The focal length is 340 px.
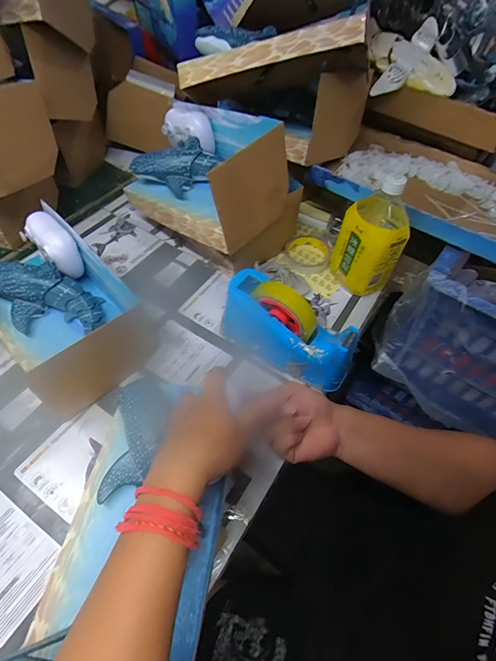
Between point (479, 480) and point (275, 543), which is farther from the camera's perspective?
point (275, 543)

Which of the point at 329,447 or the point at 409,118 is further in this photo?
the point at 409,118

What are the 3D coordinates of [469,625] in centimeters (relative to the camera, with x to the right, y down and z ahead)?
(32.7, 43.5, 50.1)

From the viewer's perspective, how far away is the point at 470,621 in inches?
19.78

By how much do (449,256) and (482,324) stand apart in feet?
0.38

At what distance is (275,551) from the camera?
59.5 centimetres

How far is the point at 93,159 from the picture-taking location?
2.520ft

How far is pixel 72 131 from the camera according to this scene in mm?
696

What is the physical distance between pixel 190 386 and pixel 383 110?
0.62m

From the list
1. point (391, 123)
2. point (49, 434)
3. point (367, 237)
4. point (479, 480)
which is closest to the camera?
point (479, 480)

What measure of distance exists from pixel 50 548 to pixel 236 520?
208mm

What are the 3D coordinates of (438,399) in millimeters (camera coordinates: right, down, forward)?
(387, 141, 691)

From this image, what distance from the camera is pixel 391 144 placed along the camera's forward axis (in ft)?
2.18

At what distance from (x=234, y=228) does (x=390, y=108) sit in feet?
1.34

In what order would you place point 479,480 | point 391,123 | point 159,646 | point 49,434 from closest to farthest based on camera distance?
1. point 159,646
2. point 479,480
3. point 49,434
4. point 391,123

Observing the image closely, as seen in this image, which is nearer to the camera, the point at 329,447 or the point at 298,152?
the point at 329,447

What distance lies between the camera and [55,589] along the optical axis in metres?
0.33

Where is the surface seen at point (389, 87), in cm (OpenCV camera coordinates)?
(24.8, -42.7, 59.6)

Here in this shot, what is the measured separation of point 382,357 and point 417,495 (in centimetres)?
30.0

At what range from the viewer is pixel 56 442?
437mm

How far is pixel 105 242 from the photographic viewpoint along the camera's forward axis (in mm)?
663

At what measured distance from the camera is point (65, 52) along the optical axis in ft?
1.97

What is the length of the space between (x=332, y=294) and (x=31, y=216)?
50.7 cm
